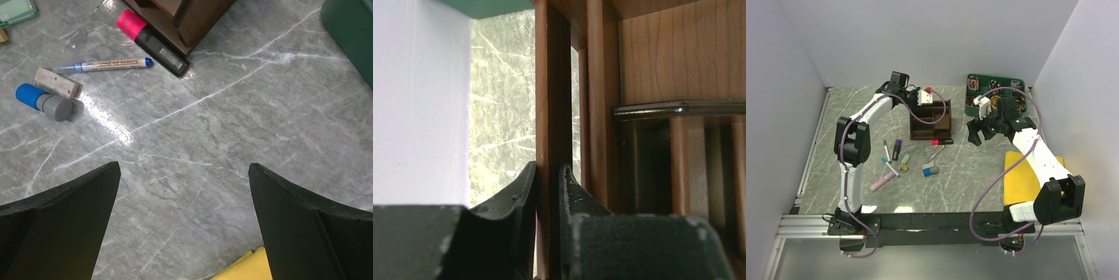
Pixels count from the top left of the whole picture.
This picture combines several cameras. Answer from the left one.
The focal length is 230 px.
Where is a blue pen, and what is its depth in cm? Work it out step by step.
Location: (102, 65)
Endpoints: (52, 70), (152, 62)
Span in pixels = √((152 - 52)² + (70 - 62)²) = 100 px
Physical span ≈ 13.9 cm
Depth = focal length · physical span / span in pixels = 230 · 13.9 / 100 = 32.0 cm
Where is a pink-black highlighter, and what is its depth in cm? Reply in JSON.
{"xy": [149, 38], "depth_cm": 28.6}
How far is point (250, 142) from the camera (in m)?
0.303
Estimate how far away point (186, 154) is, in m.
0.310
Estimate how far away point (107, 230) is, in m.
0.327
